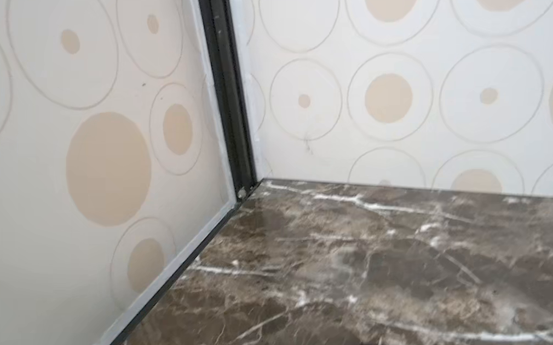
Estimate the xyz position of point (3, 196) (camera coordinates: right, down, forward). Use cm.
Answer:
(-20.4, 1.8, 27.4)

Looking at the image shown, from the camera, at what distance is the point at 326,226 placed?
40.7 centimetres

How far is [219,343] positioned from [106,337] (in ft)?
0.494

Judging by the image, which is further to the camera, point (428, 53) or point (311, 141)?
point (311, 141)

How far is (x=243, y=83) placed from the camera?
0.542 metres

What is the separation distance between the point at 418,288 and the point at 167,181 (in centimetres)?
30.1

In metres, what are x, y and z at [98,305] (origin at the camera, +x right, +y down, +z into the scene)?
(-0.174, 0.123, 0.351)

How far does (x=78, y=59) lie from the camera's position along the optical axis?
333 millimetres

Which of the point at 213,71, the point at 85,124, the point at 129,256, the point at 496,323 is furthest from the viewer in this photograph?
the point at 213,71

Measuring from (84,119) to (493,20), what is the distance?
0.423 m

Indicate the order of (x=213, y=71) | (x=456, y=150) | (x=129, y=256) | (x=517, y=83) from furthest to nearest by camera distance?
(x=213, y=71) → (x=456, y=150) → (x=517, y=83) → (x=129, y=256)

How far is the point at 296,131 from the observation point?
1.767 feet

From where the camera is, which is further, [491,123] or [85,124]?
[491,123]

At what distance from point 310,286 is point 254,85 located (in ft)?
1.007

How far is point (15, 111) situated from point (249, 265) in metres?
0.230

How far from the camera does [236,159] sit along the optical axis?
562 mm

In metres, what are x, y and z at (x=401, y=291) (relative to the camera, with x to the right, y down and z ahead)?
(0.107, 0.096, 0.307)

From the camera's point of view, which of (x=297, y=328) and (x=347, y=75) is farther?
(x=347, y=75)

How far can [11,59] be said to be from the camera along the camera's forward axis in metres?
0.282

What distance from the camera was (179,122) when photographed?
0.465 meters

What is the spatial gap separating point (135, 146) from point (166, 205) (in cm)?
8.1

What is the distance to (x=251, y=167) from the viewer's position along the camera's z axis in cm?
57.6

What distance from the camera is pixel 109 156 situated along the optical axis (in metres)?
0.365
